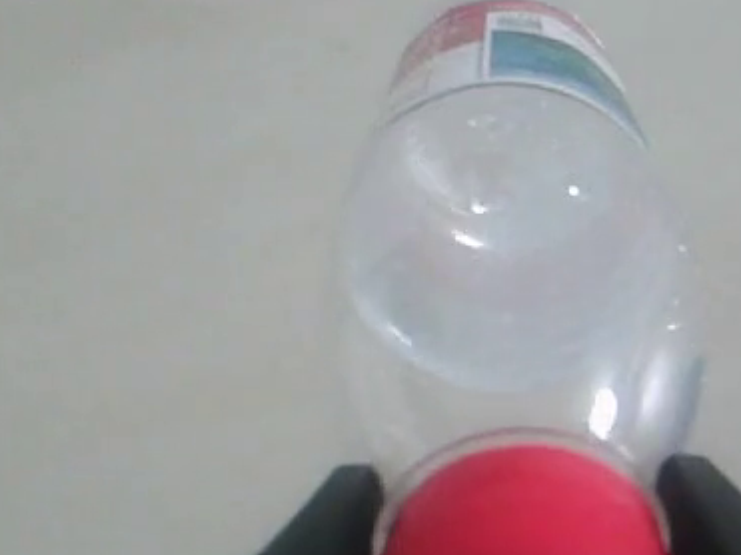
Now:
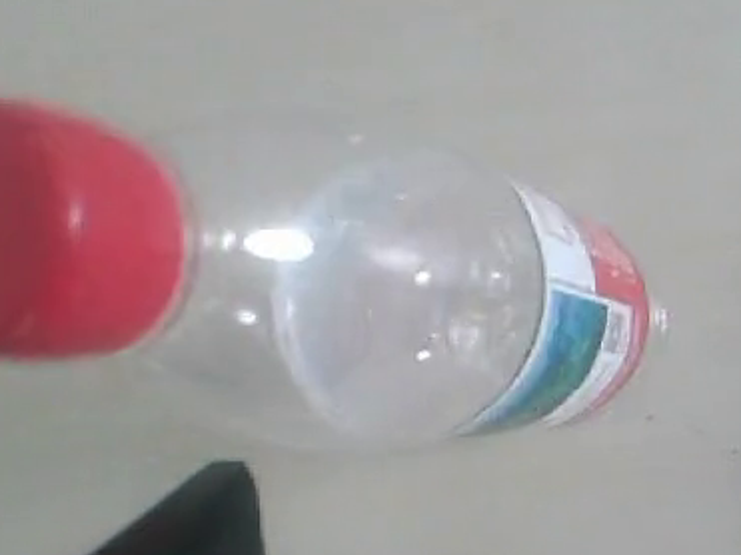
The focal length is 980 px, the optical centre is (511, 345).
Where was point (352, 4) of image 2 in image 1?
[267, 164]
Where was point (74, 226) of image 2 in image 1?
moved
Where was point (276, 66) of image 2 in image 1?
[208, 211]
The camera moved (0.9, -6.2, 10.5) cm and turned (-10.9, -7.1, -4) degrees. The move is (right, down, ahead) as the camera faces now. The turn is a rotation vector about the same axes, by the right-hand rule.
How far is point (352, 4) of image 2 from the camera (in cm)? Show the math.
Same point in image 1: (267, 164)
Lens distortion: small
Without the rotation = (267, 164) rotated by (10.9, 7.1, 4) degrees = (403, -45)
Disparity in x = 403 - 352 = 51 px
Pixels from centre = 403 - 511 = -108 px
Depth = (focal length * move right - pixels from centre * move ahead) / disparity = (980 * 0.9 - (-108) * 10.5) / 51 = (882 - (-1134)) / 51 = 2016 / 51 = 39.5 cm
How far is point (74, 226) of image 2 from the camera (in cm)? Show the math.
Same point in image 1: it moved, so can't triangulate
Depth by eye: about 10.7 cm
